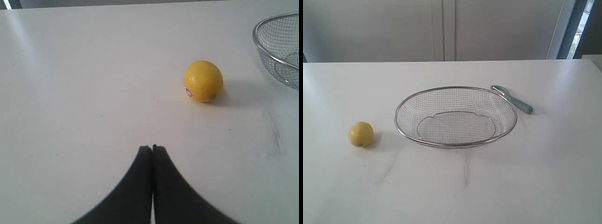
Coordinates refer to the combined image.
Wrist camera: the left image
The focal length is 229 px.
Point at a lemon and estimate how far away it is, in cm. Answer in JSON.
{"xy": [203, 81], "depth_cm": 30.8}
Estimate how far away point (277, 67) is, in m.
0.342
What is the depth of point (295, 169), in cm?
25.8
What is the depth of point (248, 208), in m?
0.226
